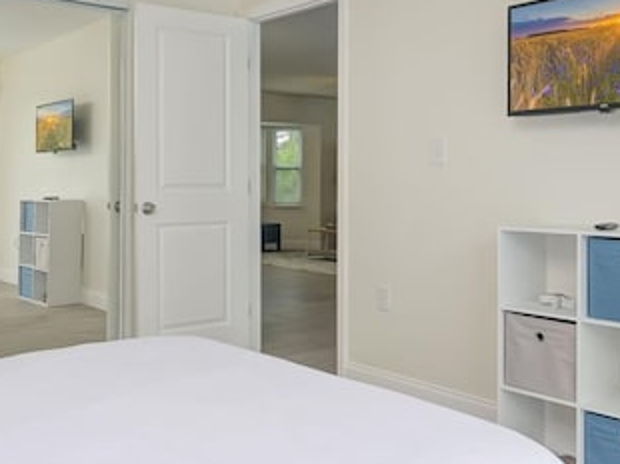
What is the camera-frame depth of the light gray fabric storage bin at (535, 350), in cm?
279.5
